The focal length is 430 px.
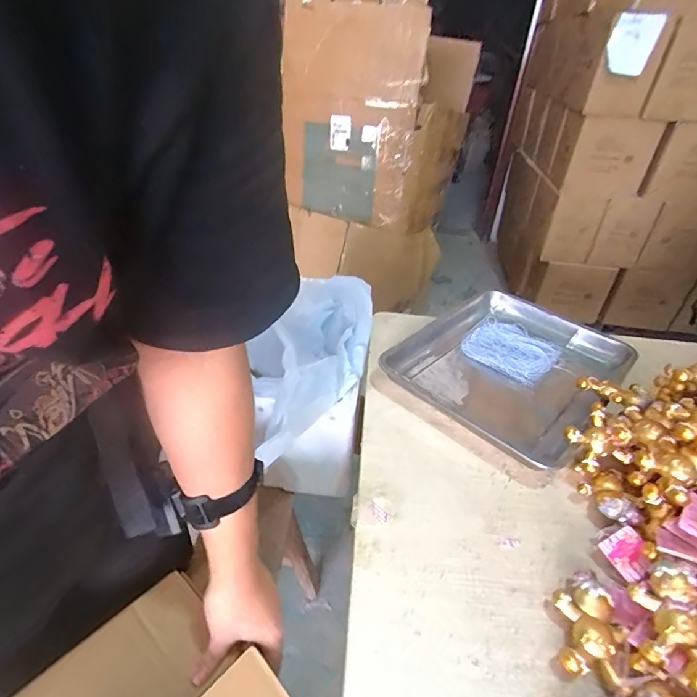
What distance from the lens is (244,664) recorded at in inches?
16.81

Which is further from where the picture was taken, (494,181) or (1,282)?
(494,181)

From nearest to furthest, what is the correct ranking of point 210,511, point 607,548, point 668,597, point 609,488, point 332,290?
point 210,511
point 668,597
point 607,548
point 609,488
point 332,290

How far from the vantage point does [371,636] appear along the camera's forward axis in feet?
1.518

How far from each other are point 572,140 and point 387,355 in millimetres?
1478

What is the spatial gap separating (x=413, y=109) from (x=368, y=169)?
0.782ft

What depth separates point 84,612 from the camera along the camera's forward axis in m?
0.497

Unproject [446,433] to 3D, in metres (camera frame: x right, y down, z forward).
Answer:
(0.159, 0.139, 0.702)

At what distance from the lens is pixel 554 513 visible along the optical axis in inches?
23.61

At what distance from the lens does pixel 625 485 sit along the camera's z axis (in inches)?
23.89

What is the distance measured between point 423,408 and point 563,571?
0.302 meters

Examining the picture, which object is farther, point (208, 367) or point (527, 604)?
point (527, 604)

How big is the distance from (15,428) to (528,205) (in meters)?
2.302

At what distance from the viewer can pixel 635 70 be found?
4.517 ft

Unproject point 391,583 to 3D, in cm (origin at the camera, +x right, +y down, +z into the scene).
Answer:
(5.1, 27.8, 51.0)

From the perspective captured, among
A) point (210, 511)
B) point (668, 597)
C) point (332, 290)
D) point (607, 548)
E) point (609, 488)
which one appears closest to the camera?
point (210, 511)

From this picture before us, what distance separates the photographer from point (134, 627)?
1.576 ft

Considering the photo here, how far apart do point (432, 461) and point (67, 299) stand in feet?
1.868

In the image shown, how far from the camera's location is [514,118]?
238.9cm

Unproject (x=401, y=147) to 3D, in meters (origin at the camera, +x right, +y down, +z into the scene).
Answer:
(0.175, -0.667, 1.426)

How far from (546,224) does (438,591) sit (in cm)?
187.2

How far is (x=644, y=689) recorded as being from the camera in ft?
1.382

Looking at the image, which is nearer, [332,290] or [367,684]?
[367,684]
